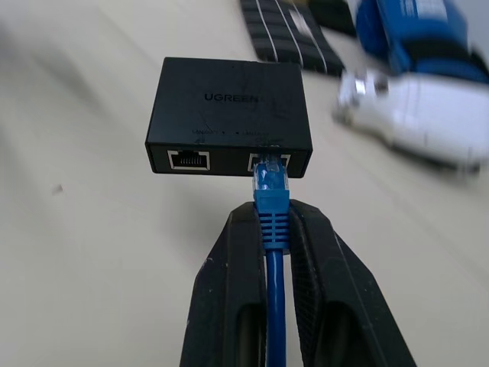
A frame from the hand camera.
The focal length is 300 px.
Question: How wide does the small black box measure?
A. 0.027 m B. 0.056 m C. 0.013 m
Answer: B. 0.056 m

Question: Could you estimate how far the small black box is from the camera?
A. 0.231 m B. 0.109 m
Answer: B. 0.109 m

